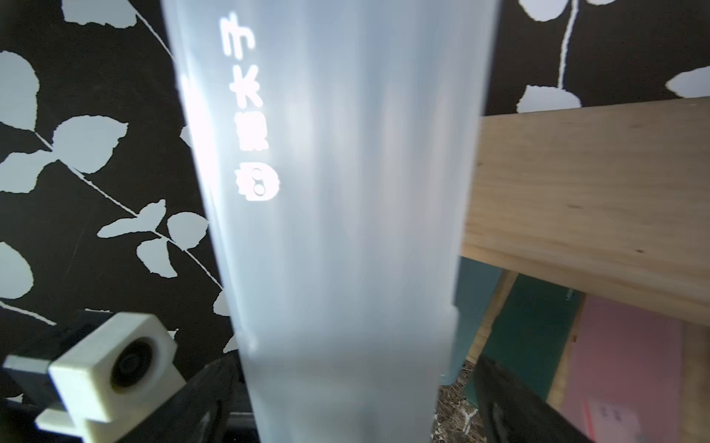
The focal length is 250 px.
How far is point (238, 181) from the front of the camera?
0.07 m

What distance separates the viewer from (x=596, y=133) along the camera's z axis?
219 mm

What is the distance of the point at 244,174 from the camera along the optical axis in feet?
0.21

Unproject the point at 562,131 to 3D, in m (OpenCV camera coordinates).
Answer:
(0.201, -0.085, 0.237)

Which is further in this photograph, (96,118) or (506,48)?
(96,118)

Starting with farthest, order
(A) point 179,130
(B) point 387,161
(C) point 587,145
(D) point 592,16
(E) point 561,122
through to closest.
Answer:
(A) point 179,130, (D) point 592,16, (E) point 561,122, (C) point 587,145, (B) point 387,161

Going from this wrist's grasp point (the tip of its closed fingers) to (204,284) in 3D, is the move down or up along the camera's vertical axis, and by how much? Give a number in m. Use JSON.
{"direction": "down", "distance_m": 0.074}

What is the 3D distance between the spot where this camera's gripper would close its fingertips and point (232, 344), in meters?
0.70

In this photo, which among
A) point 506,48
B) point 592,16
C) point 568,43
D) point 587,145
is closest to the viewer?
point 587,145

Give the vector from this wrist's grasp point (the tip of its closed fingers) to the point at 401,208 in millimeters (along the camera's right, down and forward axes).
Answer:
(13, -56, -27)

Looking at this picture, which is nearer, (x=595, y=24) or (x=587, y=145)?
(x=587, y=145)

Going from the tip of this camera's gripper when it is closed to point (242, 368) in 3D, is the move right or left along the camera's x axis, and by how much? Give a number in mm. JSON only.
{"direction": "left", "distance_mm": 44}

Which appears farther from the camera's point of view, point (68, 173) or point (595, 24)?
point (68, 173)

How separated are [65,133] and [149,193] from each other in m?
0.13

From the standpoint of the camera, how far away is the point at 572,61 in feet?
1.11

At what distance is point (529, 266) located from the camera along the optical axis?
16.5cm

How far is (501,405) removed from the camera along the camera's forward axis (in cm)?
7.7

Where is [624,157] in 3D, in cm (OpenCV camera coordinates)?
(20.9, -5.1, 19.0)

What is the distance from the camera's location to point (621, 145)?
0.655 ft

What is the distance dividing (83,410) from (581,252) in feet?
0.86

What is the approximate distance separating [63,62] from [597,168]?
27.01 inches

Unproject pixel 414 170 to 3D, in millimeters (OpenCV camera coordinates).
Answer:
(16, -14, 64)

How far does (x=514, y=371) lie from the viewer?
0.927 feet

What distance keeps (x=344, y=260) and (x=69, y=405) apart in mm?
124

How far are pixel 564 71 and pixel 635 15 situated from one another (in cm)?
7.3

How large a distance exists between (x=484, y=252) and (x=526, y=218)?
41 mm

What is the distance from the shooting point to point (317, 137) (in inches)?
2.39
